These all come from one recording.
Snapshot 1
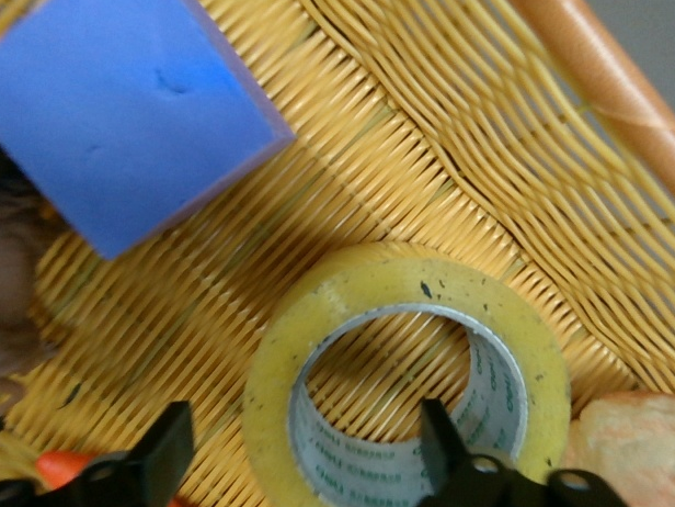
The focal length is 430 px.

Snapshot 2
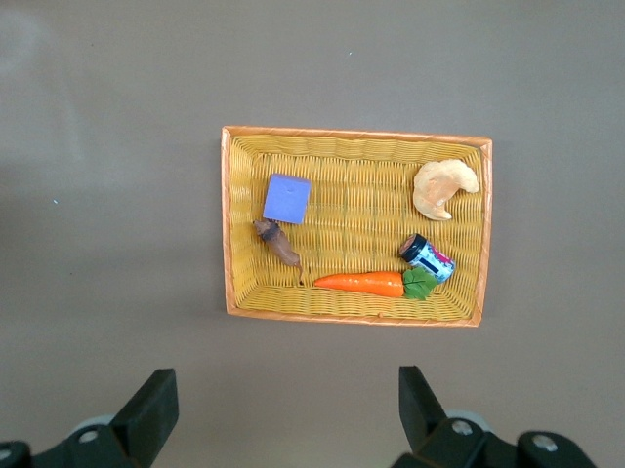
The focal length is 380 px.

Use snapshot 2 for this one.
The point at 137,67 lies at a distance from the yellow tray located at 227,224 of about twelve inches.
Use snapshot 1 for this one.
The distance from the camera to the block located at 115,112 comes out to four inches.
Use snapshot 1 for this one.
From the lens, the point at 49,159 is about four inches away.
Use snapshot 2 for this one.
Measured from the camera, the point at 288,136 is twenty-one inches away.
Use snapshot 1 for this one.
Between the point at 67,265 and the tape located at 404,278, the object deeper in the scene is the point at 67,265.
